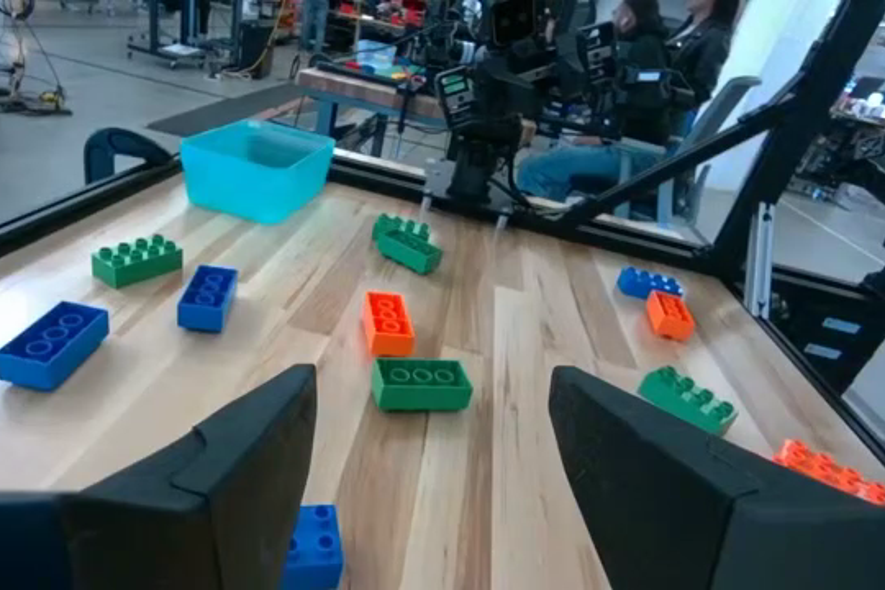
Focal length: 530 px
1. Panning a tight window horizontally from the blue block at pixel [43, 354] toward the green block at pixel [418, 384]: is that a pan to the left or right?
Right
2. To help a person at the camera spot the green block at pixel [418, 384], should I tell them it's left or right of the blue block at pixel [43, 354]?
Right
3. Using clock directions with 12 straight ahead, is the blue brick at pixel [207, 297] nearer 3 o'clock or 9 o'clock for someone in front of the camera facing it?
3 o'clock
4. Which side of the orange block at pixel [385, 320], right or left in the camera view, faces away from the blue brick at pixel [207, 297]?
Right
